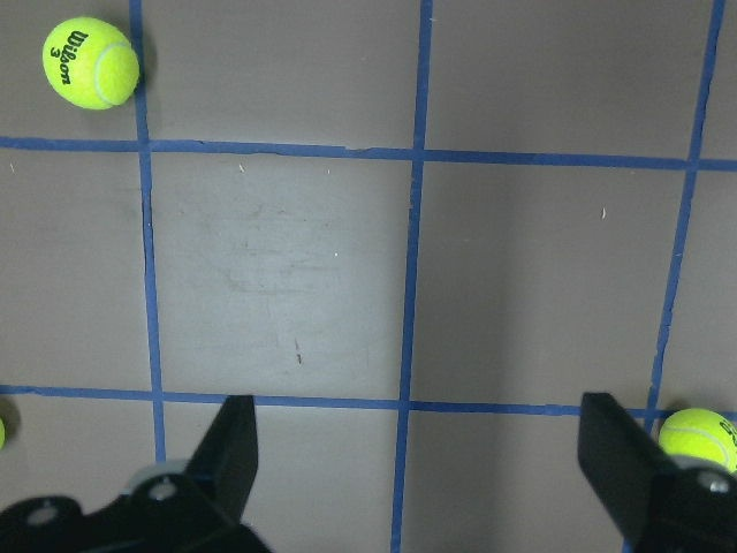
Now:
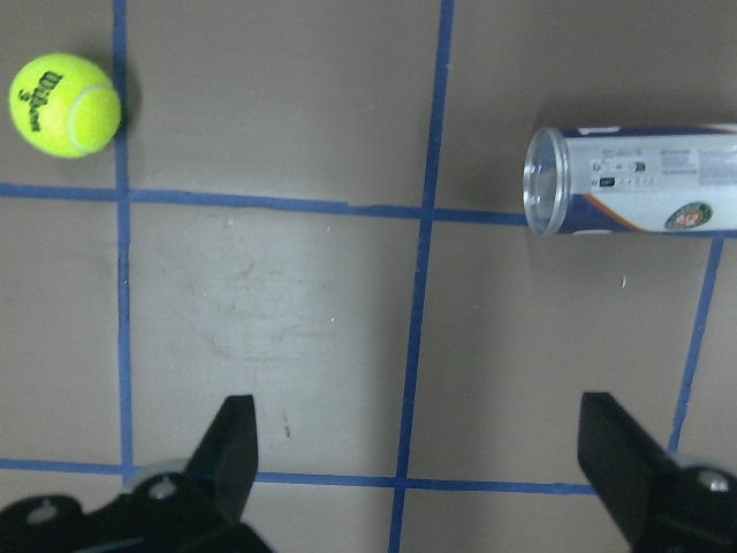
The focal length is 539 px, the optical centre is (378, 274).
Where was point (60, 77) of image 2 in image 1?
[85, 36]
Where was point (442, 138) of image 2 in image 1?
[430, 83]
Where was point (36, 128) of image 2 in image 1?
[66, 81]
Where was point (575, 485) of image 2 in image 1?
[565, 407]
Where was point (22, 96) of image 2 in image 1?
[53, 52]
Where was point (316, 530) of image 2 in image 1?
[327, 450]
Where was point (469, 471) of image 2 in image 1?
[465, 394]
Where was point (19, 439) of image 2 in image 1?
[61, 370]
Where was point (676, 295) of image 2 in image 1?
[654, 224]
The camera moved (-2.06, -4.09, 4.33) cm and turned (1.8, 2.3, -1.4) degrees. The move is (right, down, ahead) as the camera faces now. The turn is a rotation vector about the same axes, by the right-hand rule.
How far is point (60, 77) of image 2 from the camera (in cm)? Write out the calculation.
Same point in image 1: (85, 36)
Lens distortion: small
With the camera's turn undone = (85, 36) rotated by (-1.8, -2.3, 1.4) degrees = (66, 43)
Disparity in y = 43 - 77 = -34 px
Pixels from centre = 43 - 274 = -231 px
Depth = (focal length * move down - pixels from centre * move ahead) / disparity = (539 * (-4.09) - (-231) * 4.33) / (-34) = (-2204.51 - (-1000.23)) / (-34) = -1204.28 / (-34) = 35.4 cm
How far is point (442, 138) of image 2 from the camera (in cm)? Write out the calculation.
Same point in image 1: (430, 83)
Lens distortion: small
With the camera's turn undone = (430, 83) rotated by (-1.8, -2.3, 1.4) degrees = (412, 103)
Disparity in y = 103 - 138 = -35 px
Pixels from centre = 103 - 274 = -171 px
Depth = (focal length * move down - pixels from centre * move ahead) / disparity = (539 * (-4.09) - (-171) * 4.33) / (-35) = (-2204.51 - (-740.43)) / (-35) = -1464.08 / (-35) = 41.8 cm
